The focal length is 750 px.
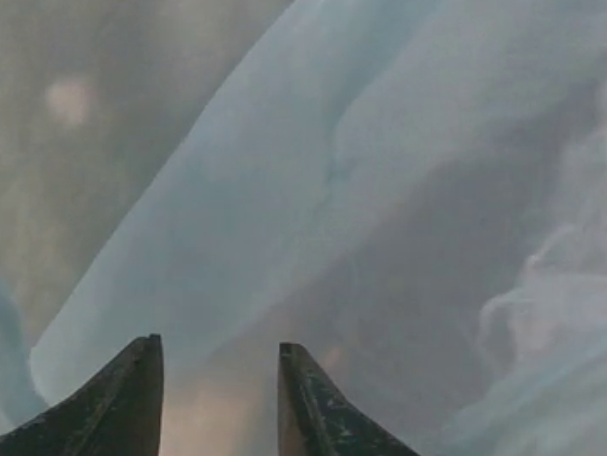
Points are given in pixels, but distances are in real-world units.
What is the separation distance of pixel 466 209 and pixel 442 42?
4.2 centimetres

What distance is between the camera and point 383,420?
198 mm

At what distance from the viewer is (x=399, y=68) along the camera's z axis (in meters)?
0.187

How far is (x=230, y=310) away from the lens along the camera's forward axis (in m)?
0.180

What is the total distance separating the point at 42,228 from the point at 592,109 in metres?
0.140

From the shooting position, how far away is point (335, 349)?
19.2 centimetres

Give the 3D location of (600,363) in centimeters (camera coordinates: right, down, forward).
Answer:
(8.3, 3.8, 21.2)

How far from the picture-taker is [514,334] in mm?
202

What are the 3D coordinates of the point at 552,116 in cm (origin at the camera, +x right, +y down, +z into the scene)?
(6.3, -2.8, 19.7)

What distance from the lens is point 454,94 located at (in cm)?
19.0

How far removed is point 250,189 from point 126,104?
1.38 inches

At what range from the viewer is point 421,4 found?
0.609 feet

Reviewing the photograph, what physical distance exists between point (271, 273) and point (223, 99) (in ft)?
0.143

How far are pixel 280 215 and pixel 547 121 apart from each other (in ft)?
0.242

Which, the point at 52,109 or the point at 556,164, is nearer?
the point at 52,109

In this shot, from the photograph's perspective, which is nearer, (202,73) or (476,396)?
(202,73)

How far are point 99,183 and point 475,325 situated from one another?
104 mm

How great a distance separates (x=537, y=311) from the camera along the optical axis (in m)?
0.203

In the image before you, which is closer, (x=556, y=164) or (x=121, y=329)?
(x=121, y=329)

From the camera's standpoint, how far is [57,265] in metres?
0.160

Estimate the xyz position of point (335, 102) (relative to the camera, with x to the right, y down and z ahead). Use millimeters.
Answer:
(7, -30, 182)
